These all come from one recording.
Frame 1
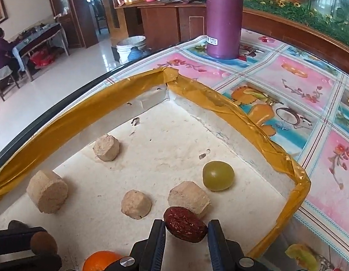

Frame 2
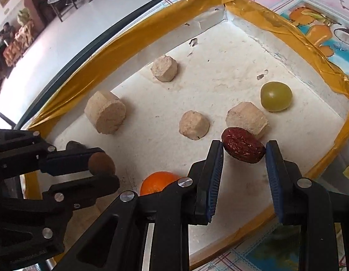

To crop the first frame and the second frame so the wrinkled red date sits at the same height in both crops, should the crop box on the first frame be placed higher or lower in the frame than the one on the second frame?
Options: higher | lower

lower

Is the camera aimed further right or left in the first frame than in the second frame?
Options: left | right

right

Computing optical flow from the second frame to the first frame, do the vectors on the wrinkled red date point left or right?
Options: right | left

left

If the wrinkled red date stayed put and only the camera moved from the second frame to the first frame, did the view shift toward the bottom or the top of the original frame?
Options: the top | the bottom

the top

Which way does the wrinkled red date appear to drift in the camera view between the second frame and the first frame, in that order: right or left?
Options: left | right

left

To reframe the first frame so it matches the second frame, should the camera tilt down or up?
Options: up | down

down

